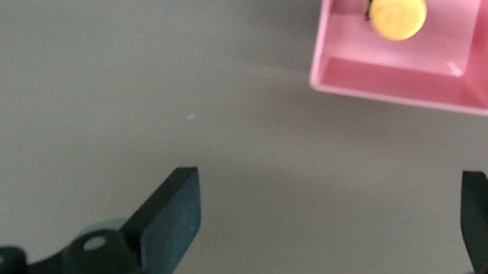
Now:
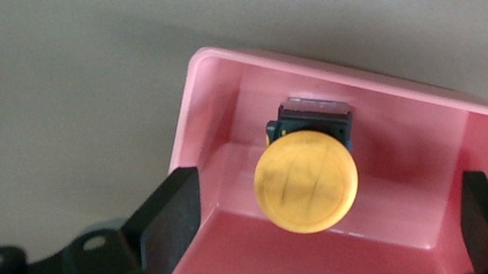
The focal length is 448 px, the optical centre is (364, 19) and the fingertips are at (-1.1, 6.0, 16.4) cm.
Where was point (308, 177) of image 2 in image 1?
[400, 8]
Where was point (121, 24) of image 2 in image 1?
out of view
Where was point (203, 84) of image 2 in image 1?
out of view
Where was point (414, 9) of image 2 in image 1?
out of view
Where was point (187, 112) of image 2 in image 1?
out of view
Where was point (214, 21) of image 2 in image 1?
out of view
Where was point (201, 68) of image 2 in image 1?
out of view
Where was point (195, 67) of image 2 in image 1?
out of view
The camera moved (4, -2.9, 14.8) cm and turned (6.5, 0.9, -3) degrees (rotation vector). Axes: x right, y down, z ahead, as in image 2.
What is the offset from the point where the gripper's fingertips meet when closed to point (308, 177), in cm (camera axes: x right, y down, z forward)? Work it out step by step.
Match in image 1: (400, 8)
Lens distortion: small
With the camera's turn undone = (400, 8) rotated by (-6.5, -0.9, 3) degrees = (392, 61)
Shift in y = 61 - 177 = -116 px
Pixels from centre = 61 - 19 = 42 px
Depth = (focal length × move down - pixels from centre × move ahead) / shift = (448 × (-2.9) - 42 × 14.8) / (-116) = (-1299.2 - 621.6) / (-116) = -1920.8 / (-116) = 16.6 cm
Right of the camera = (x - centre x) × depth / focal length = (308 - 364) × 16.6 / 448 = -2.1 cm
Down from the camera = (y - centre y) × depth / focal length = (177 - 19) × 16.6 / 448 = 5.9 cm
Offset = (right, down, depth) - fingertips = (-2.1, 5.9, 16.6) - (-1.1, 6.0, 16.4) = (-1.0, -0.1, 0.2) cm
Between the fingers? yes
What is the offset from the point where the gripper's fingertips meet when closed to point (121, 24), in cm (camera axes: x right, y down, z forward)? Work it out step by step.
Match in image 1: out of view, so can't triangulate
Depth ≈ 23.6 cm
Right of the camera = (x - centre x) × depth / focal length = (121 - 364) × 23.6 / 448 = -12.8 cm
Down from the camera = (y - centre y) × depth / focal length = (24 - 19) × 23.6 / 448 = 0.3 cm
Offset = (right, down, depth) - fingertips = (-12.8, 0.3, 23.6) - (-1.1, 6.0, 16.4) = (-11.7, -5.7, 7.2) cm
Between the fingers? no
